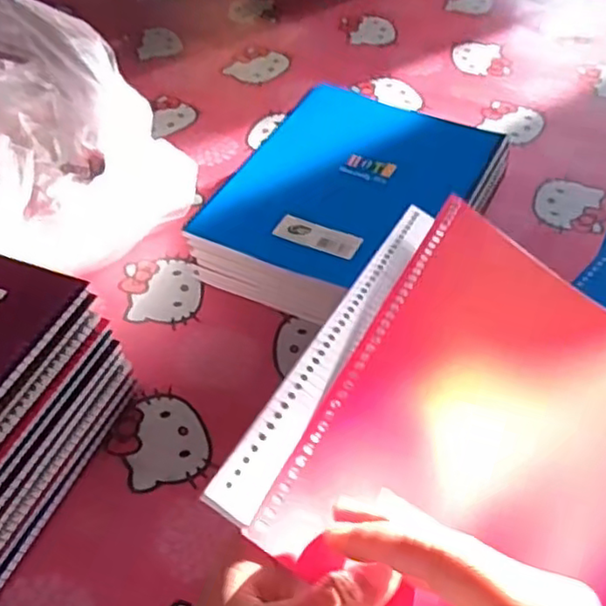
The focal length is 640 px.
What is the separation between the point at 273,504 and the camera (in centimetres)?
24.2

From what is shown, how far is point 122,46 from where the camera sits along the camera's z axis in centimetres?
89.0

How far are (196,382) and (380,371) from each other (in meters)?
0.262

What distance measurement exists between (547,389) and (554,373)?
0.013m

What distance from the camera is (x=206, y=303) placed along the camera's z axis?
58.6 cm

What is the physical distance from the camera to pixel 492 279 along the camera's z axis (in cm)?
36.8

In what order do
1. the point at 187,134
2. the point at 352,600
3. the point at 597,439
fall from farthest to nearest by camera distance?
the point at 187,134 → the point at 597,439 → the point at 352,600

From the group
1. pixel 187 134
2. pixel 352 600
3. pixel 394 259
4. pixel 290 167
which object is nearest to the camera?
pixel 352 600

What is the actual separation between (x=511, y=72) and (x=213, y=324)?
520 mm

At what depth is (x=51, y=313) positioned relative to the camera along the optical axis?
417 millimetres

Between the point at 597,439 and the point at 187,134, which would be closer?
the point at 597,439

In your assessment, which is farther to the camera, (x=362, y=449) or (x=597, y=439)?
(x=597, y=439)

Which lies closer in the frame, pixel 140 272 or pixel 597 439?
pixel 597 439

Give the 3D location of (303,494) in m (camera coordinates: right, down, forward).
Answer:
(0.000, 0.078, 0.250)

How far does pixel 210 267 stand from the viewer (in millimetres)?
590

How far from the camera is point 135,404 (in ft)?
1.660

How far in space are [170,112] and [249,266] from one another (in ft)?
0.924

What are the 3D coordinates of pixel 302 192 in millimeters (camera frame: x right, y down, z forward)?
(1, -90, 581)

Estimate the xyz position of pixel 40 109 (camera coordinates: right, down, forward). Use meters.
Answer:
(-0.275, -0.195, 0.756)

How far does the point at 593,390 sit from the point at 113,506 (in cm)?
32.9

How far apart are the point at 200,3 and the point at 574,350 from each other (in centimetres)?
81.4

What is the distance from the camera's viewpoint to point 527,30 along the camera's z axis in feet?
2.939

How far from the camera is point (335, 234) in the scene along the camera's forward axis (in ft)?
1.804
